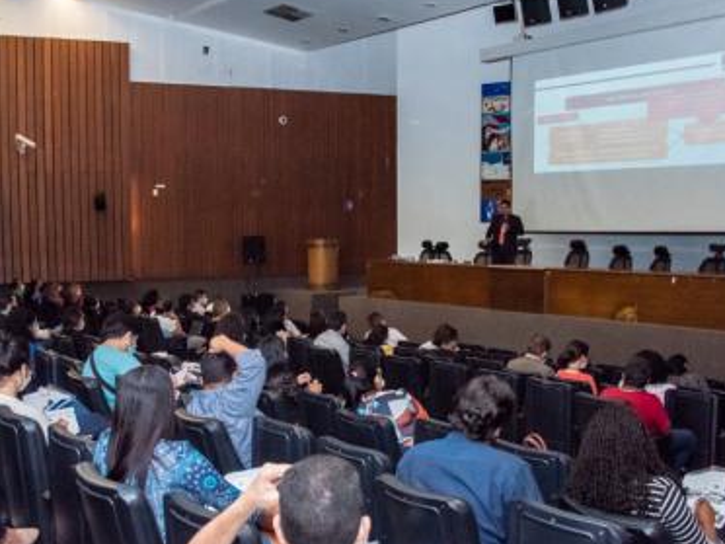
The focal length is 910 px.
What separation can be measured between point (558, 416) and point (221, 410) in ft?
7.47

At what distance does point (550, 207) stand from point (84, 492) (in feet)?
37.1

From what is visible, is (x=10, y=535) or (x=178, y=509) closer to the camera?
(x=178, y=509)

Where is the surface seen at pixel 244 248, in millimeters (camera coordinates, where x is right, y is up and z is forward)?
(-2074, 405, 15980)

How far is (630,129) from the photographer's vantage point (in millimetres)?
12227

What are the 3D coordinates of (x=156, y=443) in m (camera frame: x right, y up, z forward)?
(-0.66, -0.55, 2.90)

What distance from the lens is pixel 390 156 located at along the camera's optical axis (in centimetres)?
1800

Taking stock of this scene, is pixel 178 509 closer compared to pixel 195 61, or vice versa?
pixel 178 509

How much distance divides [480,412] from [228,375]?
170 cm

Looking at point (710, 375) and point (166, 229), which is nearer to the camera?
point (710, 375)

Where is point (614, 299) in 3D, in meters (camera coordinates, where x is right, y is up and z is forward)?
(2.74, -0.30, 9.97)

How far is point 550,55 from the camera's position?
1325 cm

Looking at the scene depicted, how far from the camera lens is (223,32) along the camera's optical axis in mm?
16359

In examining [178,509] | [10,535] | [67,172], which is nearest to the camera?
[178,509]

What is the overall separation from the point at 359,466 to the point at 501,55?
37.5 ft

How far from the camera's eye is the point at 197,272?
1596cm

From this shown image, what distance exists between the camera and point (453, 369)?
6271 millimetres

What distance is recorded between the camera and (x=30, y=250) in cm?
1472

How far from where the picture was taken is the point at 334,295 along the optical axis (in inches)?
562

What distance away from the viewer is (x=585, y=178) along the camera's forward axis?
42.2 ft

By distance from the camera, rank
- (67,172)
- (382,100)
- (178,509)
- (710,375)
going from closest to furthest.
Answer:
1. (178,509)
2. (710,375)
3. (67,172)
4. (382,100)

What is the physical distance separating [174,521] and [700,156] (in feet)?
33.9

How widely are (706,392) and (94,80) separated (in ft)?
40.0
